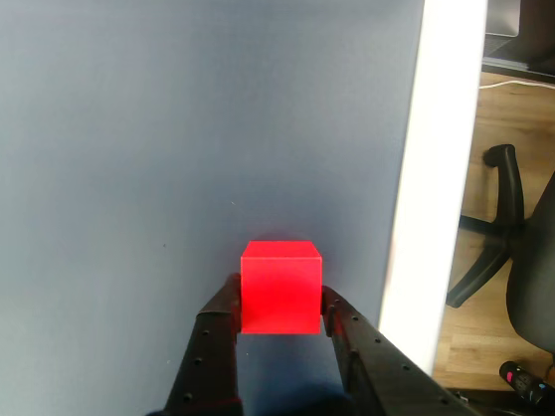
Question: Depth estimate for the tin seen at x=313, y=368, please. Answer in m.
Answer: no tin visible

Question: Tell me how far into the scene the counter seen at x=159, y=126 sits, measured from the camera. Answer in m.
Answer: 0.154

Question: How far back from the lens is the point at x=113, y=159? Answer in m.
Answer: 0.154

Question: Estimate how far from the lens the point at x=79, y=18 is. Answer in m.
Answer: 0.150

